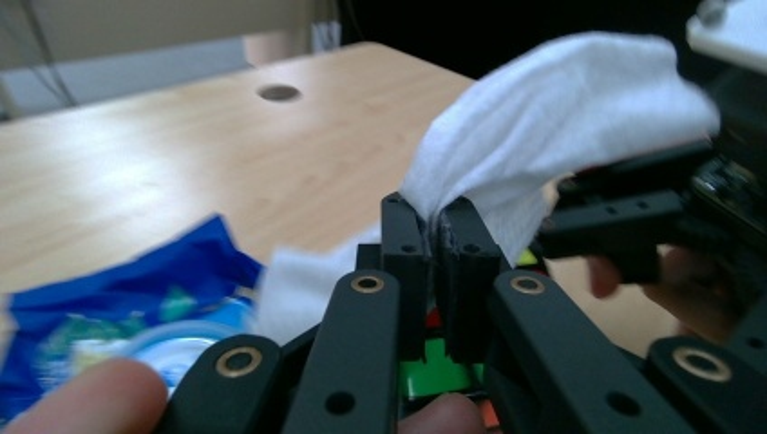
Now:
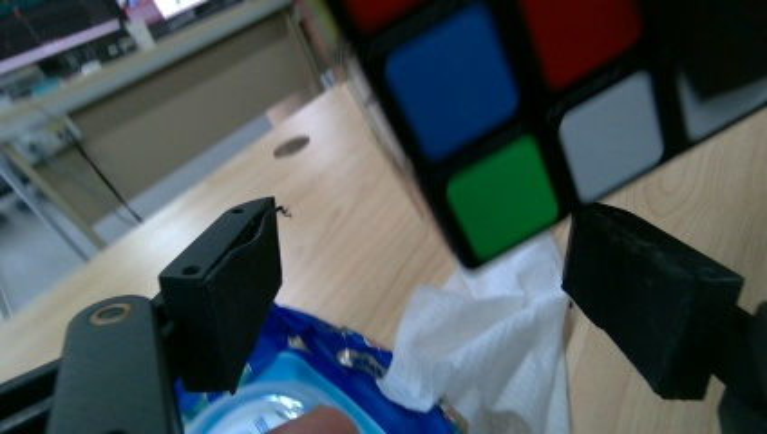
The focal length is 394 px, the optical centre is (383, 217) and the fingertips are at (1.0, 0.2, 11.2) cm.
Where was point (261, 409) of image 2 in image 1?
[198, 348]
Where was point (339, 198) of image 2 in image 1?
[316, 165]
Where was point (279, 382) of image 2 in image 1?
[222, 327]
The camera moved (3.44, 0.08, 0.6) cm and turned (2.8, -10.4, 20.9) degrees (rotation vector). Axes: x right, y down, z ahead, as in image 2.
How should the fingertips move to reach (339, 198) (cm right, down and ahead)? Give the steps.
In image 1: (316, 165)
Lens distortion: small
Corrected for the turn = (316, 165) rotated by (-2.8, 10.4, -20.9) degrees = (376, 199)
Disparity in x = 376 - 339 = 37 px
Pixels from centre = 376 - 383 = -7 px
Depth = (focal length * move right - pixels from centre * move ahead) / disparity = (394 * 3.44 - (-7) * 0.6) / 37 = (1355.36 - (-4.2)) / 37 = 1359.56 / 37 = 36.7 cm
Right of the camera = (x - centre x) * depth / focal length = (339 - 383) * 36.7 / 394 = -4.1 cm
Down from the camera = (y - centre y) * depth / focal length = (198 - 217) * 36.7 / 394 = -1.8 cm
From the fingertips = (right, down, depth) - fingertips = (-4.1, -1.8, 36.7) - (1.0, 0.2, 11.2) = (-5.1, -2.0, 25.5) cm
Between the fingers? no
